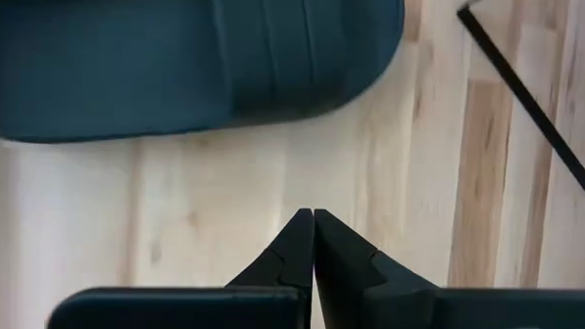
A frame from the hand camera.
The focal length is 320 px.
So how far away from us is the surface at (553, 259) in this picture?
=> About 27 cm from the camera.
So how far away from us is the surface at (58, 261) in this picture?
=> About 19 cm from the camera.
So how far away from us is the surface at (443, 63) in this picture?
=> About 24 cm from the camera.
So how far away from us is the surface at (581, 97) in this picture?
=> About 27 cm from the camera.
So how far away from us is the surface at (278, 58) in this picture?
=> About 15 cm from the camera.
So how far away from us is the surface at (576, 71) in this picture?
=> About 27 cm from the camera.
